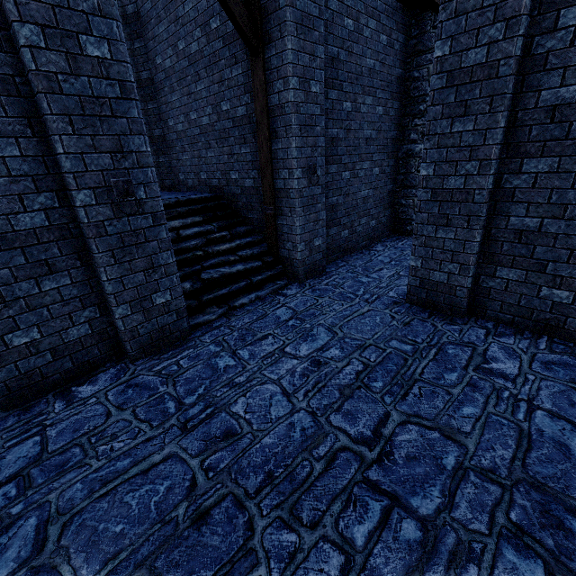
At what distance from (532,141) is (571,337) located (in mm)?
2740

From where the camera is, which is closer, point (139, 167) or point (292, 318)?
point (139, 167)

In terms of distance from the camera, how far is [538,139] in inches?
143

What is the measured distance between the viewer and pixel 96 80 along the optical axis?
3.18 meters

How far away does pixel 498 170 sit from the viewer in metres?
4.01

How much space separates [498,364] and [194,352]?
4230 mm

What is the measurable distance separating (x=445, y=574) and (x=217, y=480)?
6.01 feet

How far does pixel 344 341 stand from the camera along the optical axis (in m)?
4.44

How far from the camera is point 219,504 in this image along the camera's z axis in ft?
7.93

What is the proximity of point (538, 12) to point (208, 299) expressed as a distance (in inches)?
234

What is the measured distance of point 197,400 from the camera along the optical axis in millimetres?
3512

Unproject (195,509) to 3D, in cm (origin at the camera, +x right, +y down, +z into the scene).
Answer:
(-77, 184, 239)

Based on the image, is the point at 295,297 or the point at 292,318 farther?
the point at 295,297

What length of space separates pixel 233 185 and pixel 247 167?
0.79m

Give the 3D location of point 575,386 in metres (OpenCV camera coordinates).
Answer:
(3.34, 1.14, 3.34)

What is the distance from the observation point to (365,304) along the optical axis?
549 centimetres

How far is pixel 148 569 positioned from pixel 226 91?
7.85 metres

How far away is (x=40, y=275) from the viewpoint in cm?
348

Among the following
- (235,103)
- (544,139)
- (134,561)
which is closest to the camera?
(134,561)

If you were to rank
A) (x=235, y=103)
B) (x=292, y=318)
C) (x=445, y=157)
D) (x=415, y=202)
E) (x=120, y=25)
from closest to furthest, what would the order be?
1. (x=120, y=25)
2. (x=445, y=157)
3. (x=292, y=318)
4. (x=235, y=103)
5. (x=415, y=202)

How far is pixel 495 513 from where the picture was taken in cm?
224

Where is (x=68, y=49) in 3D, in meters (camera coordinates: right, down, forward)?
(-2.26, -2.45, 2.97)
